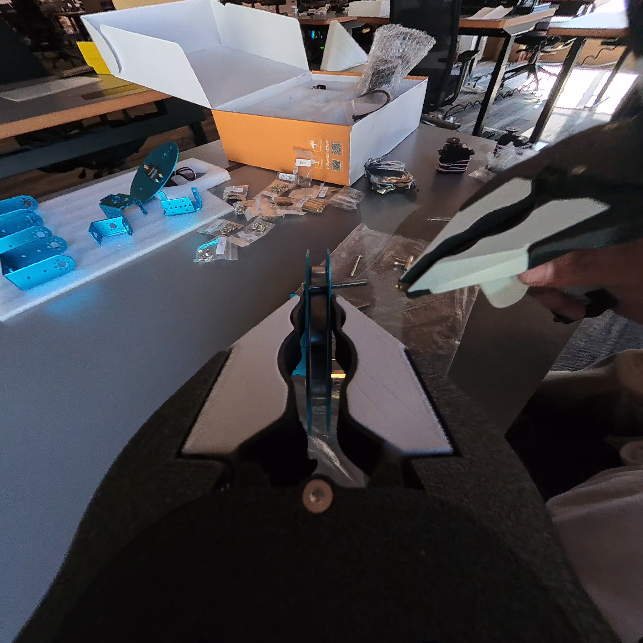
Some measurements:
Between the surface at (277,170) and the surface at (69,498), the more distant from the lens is the surface at (277,170).
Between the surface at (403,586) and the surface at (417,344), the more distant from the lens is the surface at (417,344).
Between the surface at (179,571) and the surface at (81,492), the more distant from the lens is the surface at (81,492).
